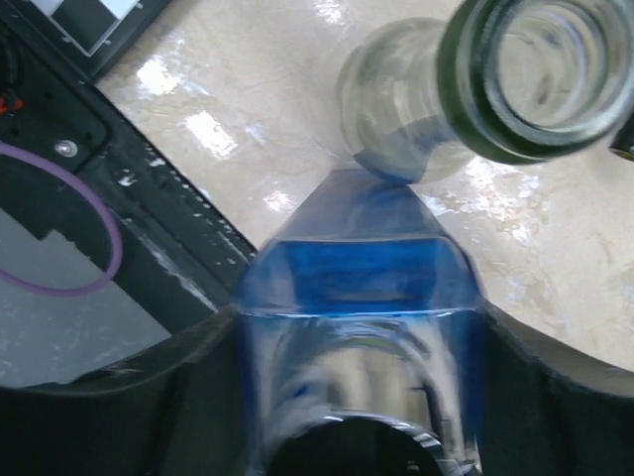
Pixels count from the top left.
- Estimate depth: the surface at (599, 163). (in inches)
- 13.5 inches
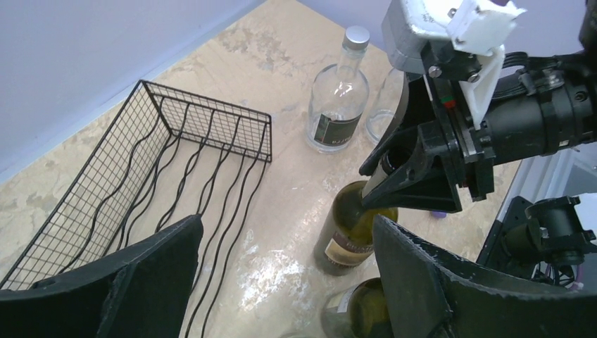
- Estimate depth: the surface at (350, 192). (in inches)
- 13.1 inches
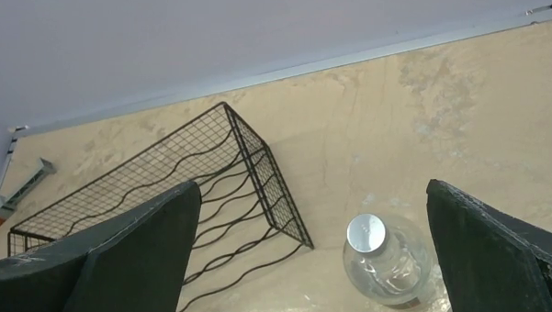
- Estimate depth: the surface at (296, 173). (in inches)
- 25.2 inches
